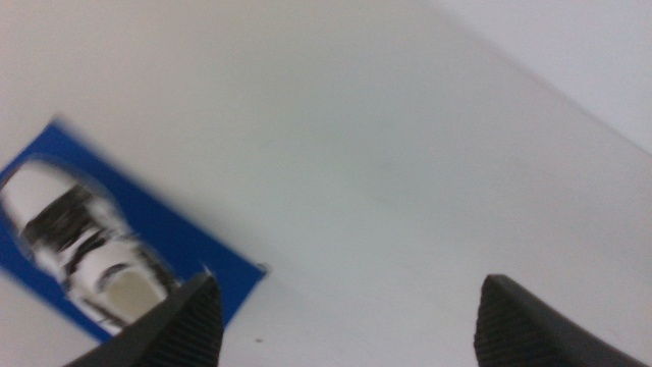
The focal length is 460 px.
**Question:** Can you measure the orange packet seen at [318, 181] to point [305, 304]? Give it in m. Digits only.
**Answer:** no orange packet in view

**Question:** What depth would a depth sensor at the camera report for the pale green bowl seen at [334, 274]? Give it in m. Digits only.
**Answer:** not in the image

